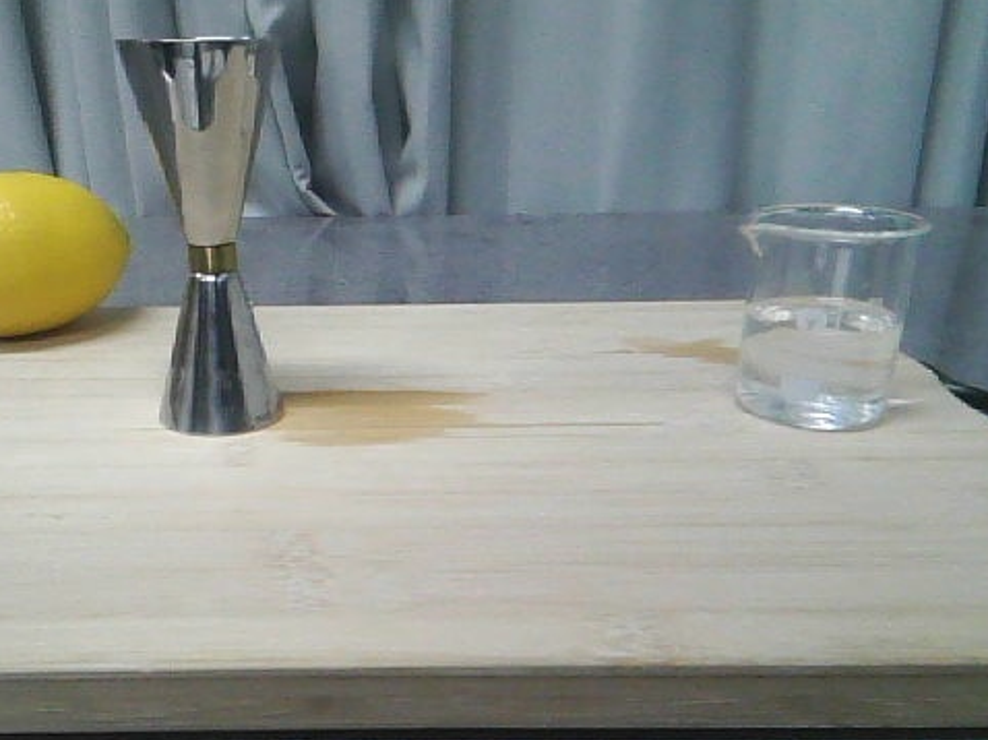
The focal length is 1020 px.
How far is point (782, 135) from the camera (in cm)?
76.0
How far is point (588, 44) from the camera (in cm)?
74.7
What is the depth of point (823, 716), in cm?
20.6
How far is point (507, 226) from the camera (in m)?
0.795
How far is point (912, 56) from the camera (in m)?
0.713
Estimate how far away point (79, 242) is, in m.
0.394
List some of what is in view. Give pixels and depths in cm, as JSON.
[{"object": "glass measuring beaker", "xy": [819, 340], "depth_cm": 30.0}, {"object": "yellow lemon", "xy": [1, 255], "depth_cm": 37.7}, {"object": "grey curtain", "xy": [371, 100], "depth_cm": 73.9}]
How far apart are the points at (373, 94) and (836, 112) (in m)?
0.338
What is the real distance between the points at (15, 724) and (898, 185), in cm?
76.7
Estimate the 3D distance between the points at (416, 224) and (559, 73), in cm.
15.7
